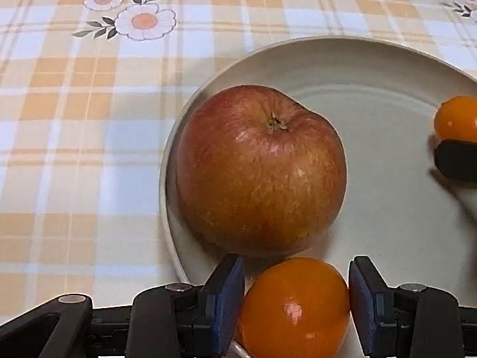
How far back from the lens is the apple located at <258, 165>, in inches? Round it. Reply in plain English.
From the viewpoint of this photo, the apple located at <258, 165> is 6in away.

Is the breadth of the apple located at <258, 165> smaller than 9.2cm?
Yes

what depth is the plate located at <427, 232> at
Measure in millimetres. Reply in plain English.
The distance between the lens and the plate located at <427, 232> is 219mm.

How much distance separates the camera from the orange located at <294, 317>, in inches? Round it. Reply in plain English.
Seen from the camera, the orange located at <294, 317> lies at a depth of 5in.

